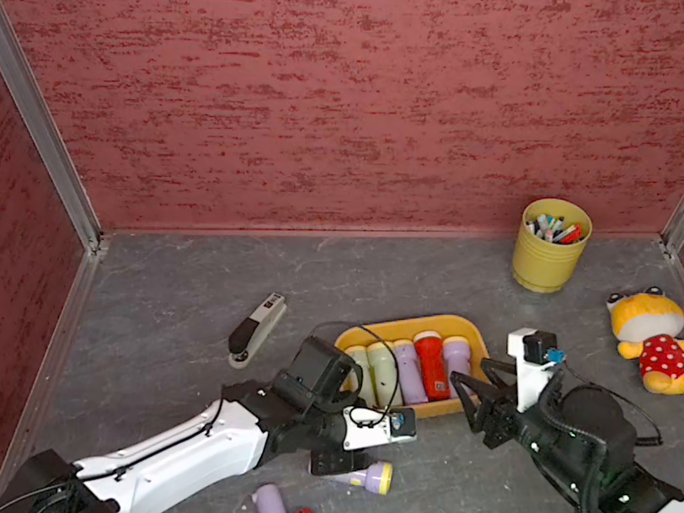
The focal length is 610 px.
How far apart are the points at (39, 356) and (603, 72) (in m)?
1.083
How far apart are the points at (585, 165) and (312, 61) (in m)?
0.539
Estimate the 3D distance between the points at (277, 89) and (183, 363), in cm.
48.8
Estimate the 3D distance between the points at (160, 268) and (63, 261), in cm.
18.7
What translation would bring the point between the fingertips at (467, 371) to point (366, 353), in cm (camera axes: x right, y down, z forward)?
-13.0, -0.3, 19.9
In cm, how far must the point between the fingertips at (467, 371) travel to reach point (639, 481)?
24.2
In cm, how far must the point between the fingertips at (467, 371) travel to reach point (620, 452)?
24.2
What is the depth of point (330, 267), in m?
1.188
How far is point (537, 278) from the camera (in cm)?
110.3
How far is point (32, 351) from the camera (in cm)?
105.6
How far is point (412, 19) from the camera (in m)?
0.913
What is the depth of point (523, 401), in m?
0.722
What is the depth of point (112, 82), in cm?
100.6
